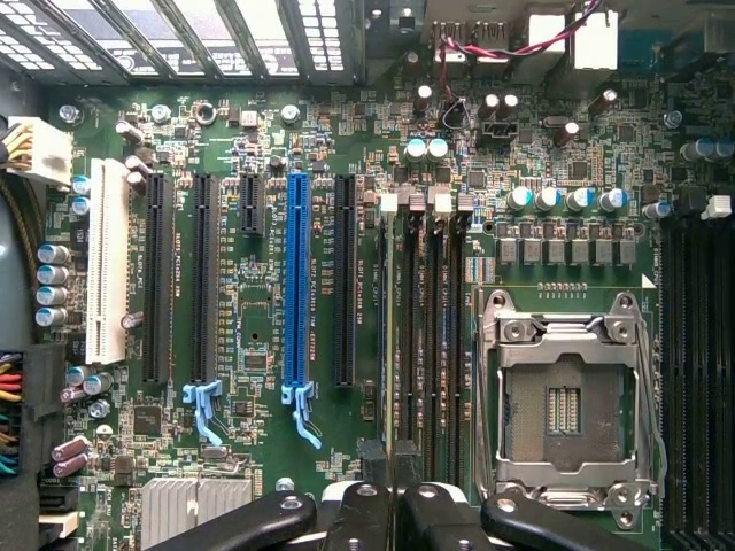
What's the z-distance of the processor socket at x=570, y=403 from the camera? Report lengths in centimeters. 19.5 centimeters
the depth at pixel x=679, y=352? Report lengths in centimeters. 19.6 centimeters
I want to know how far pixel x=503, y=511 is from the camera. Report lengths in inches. 3.5 inches
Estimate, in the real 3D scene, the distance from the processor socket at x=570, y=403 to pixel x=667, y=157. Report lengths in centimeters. 11.8 centimeters
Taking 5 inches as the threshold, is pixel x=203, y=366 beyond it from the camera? Yes
